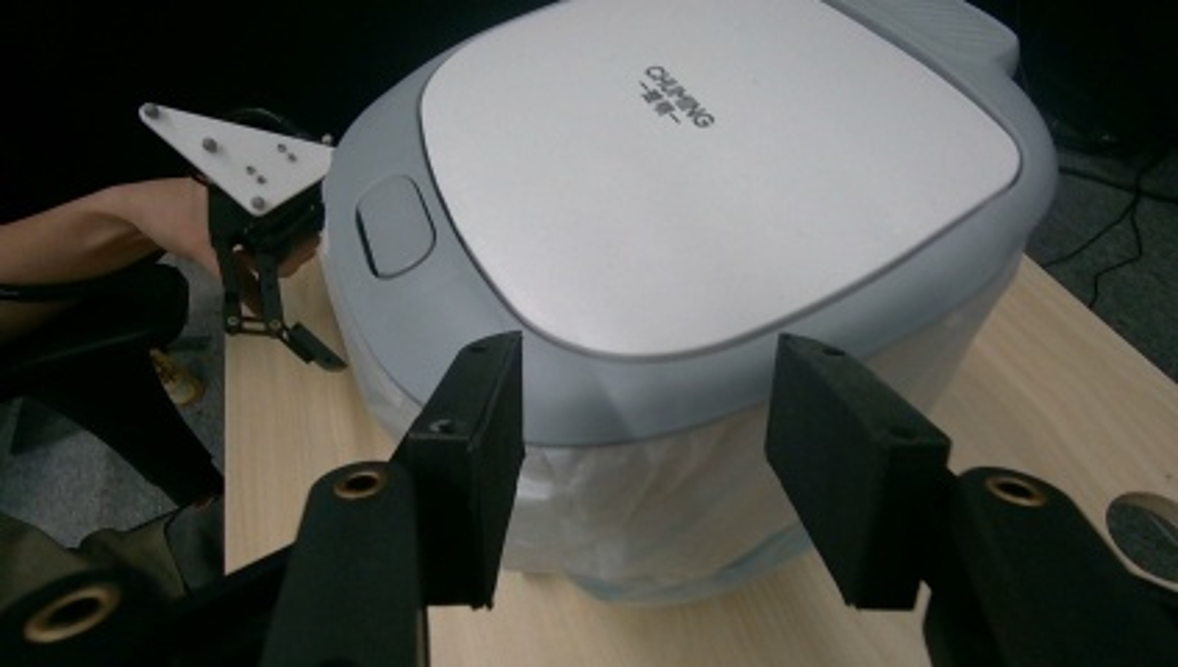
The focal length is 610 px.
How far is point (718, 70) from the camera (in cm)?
19.0
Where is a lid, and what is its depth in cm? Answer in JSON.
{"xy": [701, 154], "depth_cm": 16.8}
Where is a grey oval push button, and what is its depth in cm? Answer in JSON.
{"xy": [395, 223], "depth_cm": 17.5}
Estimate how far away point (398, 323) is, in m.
0.16
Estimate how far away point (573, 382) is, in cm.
13.7
